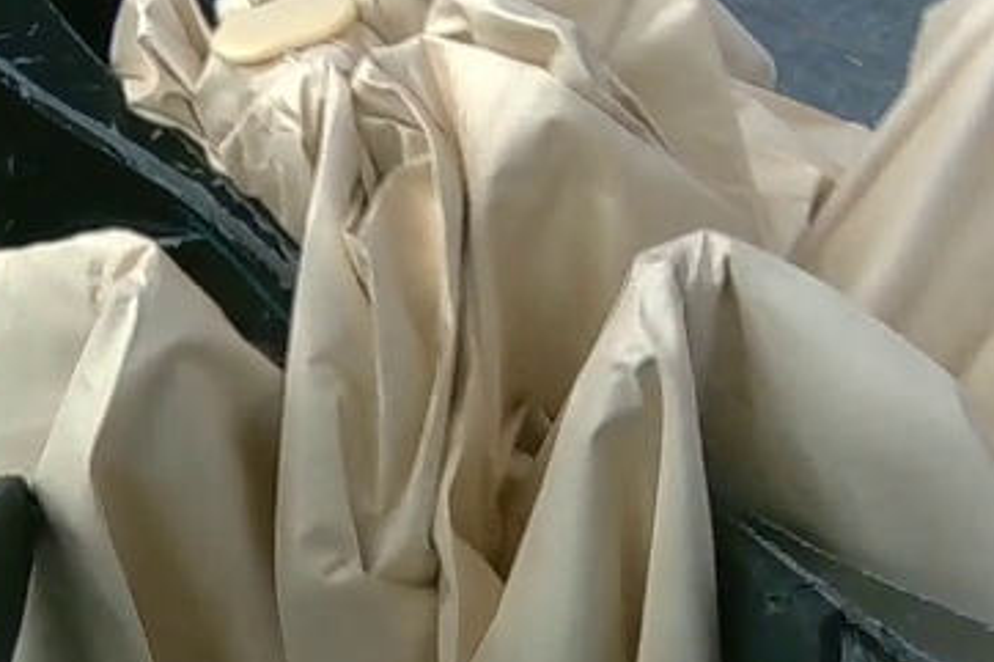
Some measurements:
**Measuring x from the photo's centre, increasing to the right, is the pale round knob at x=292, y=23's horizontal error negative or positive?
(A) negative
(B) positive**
(A) negative

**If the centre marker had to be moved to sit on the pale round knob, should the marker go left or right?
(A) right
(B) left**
(B) left

